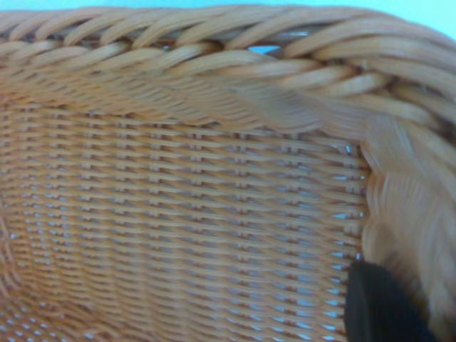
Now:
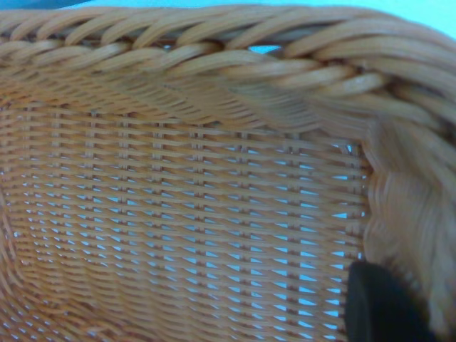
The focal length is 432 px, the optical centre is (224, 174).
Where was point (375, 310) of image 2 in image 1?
on the gripper
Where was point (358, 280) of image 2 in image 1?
on the gripper
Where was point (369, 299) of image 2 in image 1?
on the gripper
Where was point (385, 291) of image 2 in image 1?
on the gripper
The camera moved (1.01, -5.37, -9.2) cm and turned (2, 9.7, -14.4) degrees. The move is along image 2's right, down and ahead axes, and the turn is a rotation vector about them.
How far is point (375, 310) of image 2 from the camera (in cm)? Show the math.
Match in image 1: it moves with the camera, so can't triangulate
Depth by eye: about 9.6 cm
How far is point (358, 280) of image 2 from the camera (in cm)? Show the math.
Match in image 1: it moves with the camera, so can't triangulate
Depth by eye: about 11.5 cm
